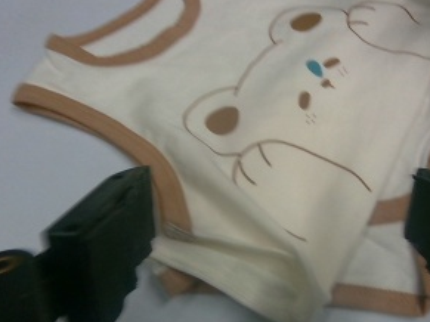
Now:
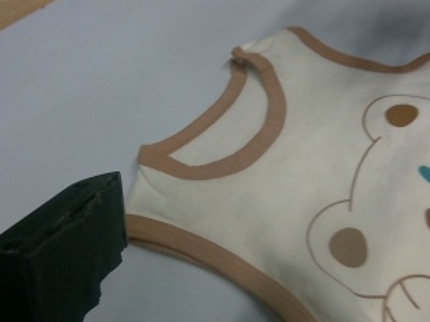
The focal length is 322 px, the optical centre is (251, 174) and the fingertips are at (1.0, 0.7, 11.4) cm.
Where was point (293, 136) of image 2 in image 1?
[199, 37]
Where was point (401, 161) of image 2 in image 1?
[294, 58]
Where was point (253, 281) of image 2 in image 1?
[127, 140]
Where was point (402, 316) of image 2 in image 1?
[252, 170]
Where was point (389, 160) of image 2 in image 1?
[283, 57]
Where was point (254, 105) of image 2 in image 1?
[170, 11]
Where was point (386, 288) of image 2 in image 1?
[243, 148]
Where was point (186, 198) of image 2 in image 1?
[85, 78]
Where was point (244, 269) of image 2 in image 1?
[122, 132]
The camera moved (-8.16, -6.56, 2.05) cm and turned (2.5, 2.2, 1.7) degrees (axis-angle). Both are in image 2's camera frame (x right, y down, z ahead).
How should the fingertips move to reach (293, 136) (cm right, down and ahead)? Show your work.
Same point in image 1: (199, 37)
Lens distortion: small
With the camera's turn undone = (199, 37) rotated by (-2.5, -2.2, -1.7) degrees = (183, 54)
Shift in x = 183 - 293 = -110 px
Pixels from centre = 183 - 251 = -68 px
Depth = (focal length * move right - pixels from centre * move ahead) / shift = (322 * (-8.16) - (-68) * 2.05) / (-110) = (-2627.52 - (-139.4)) / (-110) = -2488.12 / (-110) = 22.6 cm
Right of the camera = (x - centre x) * depth / focal length = (293 - 251) * 22.6 / 322 = 2.9 cm
Down from the camera = (y - centre y) * depth / focal length = (136 - 174) * 22.6 / 322 = -2.7 cm
From the fingertips = (right, down, depth) - fingertips = (2.9, -2.7, 22.6) - (1.0, 0.7, 11.4) = (1.9, -3.4, 11.2) cm
Between the fingers? no
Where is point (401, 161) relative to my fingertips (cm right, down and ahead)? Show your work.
Same point in image 1: (294, 58)
Lens distortion: small
With the camera's turn undone = (294, 58) rotated by (-2.5, -2.2, -1.7) degrees = (278, 73)
Shift in x = 278 - 401 = -123 px
Pixels from centre = 278 - 251 = 27 px
Depth = (focal length * move right - pixels from centre * move ahead) / shift = (322 * (-8.16) - 27 * 2.05) / (-123) = (-2627.52 - 55.35) / (-123) = -2682.87 / (-123) = 21.8 cm
Right of the camera = (x - centre x) * depth / focal length = (401 - 251) * 21.8 / 322 = 10.2 cm
Down from the camera = (y - centre y) * depth / focal length = (161 - 174) * 21.8 / 322 = -0.9 cm
From the fingertips = (right, down, depth) - fingertips = (10.2, -0.9, 21.8) - (1.0, 0.7, 11.4) = (9.2, -1.6, 10.4) cm
Between the fingers? no
